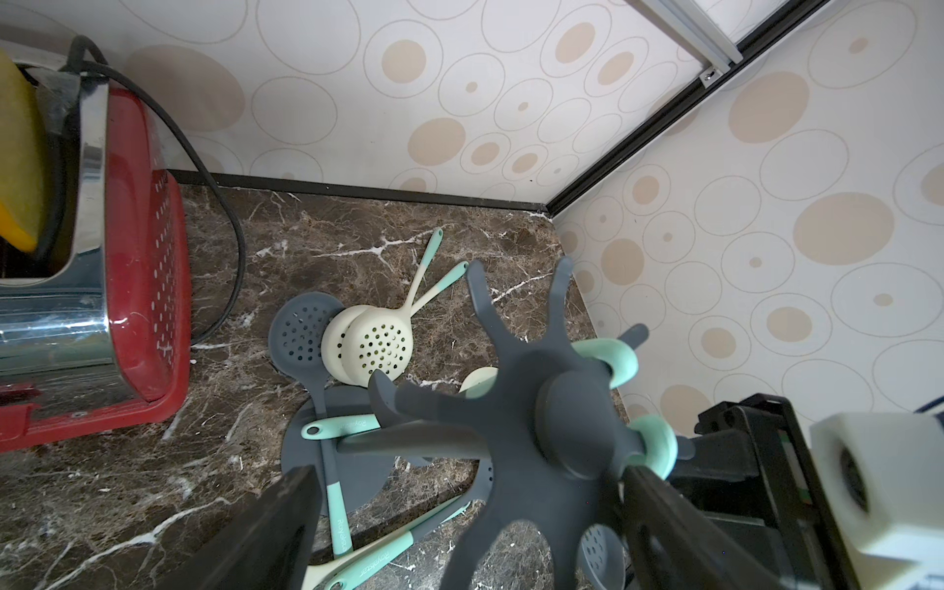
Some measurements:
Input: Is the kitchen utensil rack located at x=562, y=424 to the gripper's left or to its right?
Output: right
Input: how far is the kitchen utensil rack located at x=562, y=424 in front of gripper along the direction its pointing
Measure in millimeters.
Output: 8
